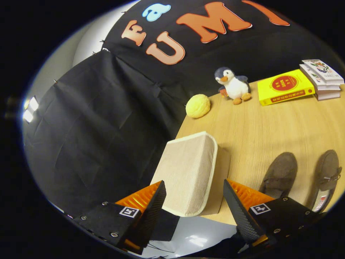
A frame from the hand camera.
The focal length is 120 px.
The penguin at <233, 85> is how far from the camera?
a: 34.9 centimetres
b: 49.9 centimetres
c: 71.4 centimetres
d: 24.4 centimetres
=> b
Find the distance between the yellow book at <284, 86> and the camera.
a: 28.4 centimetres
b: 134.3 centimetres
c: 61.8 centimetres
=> a
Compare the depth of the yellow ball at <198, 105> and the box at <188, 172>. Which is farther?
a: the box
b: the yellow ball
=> b
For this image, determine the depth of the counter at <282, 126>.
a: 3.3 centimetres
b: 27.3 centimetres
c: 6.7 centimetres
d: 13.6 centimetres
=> b
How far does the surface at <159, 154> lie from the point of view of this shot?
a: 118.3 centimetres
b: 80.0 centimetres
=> a
